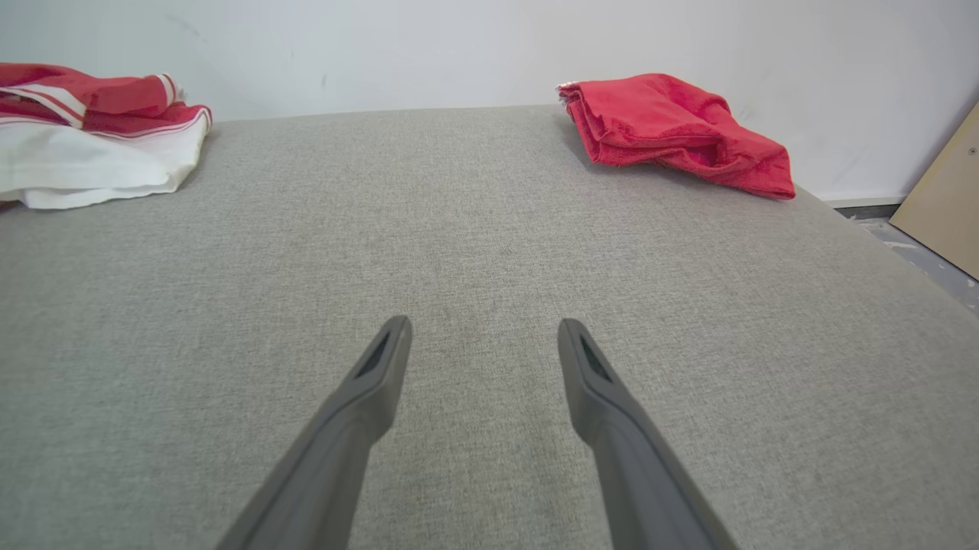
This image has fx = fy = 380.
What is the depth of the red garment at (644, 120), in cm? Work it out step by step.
Physical size ≈ 16.1 cm
Opposite edges: (566, 105), (785, 149)
Apparent size = √((785 − 566)² + (149 − 105)²) = 223 px
Depth = focal length × physical size / apparent size = 380 × 16.1 / 223 = 27.4 cm
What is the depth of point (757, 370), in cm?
16.3
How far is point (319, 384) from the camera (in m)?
0.150
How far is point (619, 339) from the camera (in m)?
0.171
